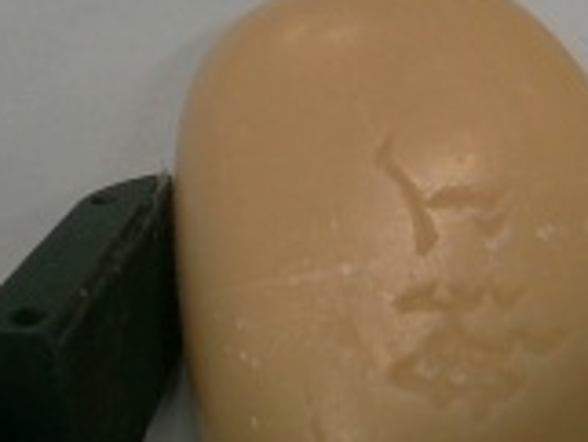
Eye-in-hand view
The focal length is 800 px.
> Work out how far the surface at (9, 381) is from the camera's viewpoint.
0.066 meters
> What distance separates the soap located at (447, 294) from the camera?
0.074 meters
> How much larger is the depth of the surface at (582, 34) than that of the surface at (476, 399)?
0.052 meters
> I want to know how far the surface at (451, 407) is from the camera.
0.070 meters
> How far off is the surface at (535, 308) from whoever took this picture?
0.074 meters
> distance from the surface at (582, 34) to the soap located at (447, 294)?
0.068 meters
